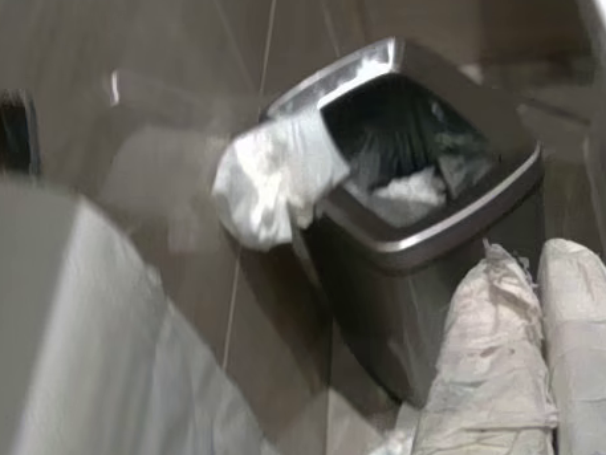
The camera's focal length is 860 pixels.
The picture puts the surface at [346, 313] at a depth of 33.3 in.
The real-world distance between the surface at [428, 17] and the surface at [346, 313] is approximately 20.5 in.
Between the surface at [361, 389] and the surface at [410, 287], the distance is 11.4 in.
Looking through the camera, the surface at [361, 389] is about 38.1 in away.
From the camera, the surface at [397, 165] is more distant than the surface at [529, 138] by 7.9 in.
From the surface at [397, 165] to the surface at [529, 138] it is 8.6 in.
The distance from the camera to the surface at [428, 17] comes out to 46.9 in.
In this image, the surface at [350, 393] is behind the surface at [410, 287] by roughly 10.2 in.
